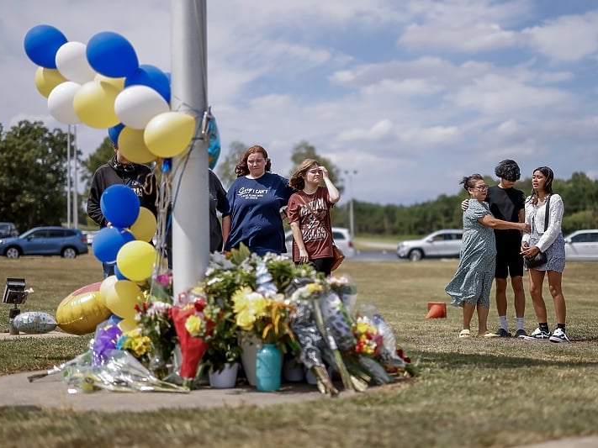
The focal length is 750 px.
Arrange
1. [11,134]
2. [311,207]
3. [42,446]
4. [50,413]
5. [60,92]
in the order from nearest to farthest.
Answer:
[42,446] → [50,413] → [60,92] → [311,207] → [11,134]

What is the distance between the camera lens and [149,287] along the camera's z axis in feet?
19.4

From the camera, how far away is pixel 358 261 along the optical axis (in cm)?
3414

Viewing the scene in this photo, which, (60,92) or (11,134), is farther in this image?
(11,134)

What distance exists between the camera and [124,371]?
550cm

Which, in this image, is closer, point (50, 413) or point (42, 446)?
point (42, 446)

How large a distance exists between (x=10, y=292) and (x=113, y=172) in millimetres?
2610

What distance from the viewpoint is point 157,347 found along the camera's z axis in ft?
18.1

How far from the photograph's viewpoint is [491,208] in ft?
29.1

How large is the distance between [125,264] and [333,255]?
2090 mm

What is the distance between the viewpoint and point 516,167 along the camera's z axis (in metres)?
8.77

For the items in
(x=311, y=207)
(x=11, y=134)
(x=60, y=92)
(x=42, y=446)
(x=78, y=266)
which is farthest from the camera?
(x=11, y=134)

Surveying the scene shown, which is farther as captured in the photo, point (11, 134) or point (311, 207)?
point (11, 134)

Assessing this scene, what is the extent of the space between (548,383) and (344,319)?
4.97 ft

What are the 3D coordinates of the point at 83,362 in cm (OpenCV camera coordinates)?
(-168, 109, 591)

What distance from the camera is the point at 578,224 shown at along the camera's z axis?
51.1 metres

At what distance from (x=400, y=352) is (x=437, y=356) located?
1.06 m

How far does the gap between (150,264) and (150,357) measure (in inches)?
27.7

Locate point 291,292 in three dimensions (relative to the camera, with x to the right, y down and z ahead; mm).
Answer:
(-55, 493, 5461)

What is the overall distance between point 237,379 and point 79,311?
5.82ft

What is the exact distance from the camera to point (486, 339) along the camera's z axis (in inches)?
329

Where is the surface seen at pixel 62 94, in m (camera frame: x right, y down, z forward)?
(-1.81, -0.99, 5.79)

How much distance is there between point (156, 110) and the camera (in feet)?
18.0
